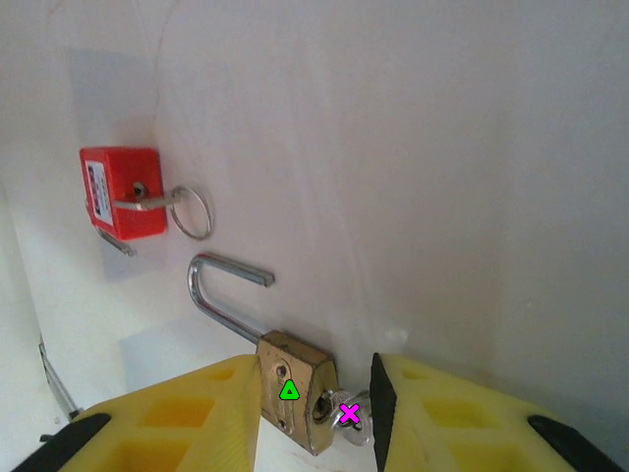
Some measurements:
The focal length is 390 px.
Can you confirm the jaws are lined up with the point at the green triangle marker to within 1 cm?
No.
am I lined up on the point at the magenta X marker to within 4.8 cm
Yes.
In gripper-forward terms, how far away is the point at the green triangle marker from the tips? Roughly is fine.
1 cm.
